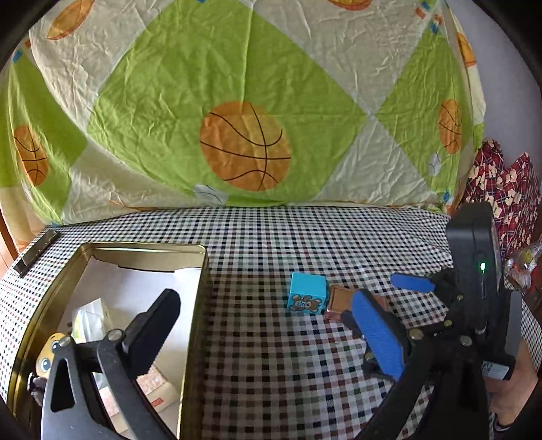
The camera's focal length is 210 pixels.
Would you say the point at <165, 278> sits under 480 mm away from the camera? Yes.
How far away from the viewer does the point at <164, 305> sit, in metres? 0.090 m.
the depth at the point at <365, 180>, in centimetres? 38.9 cm.
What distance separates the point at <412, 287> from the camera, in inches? 7.1 in.
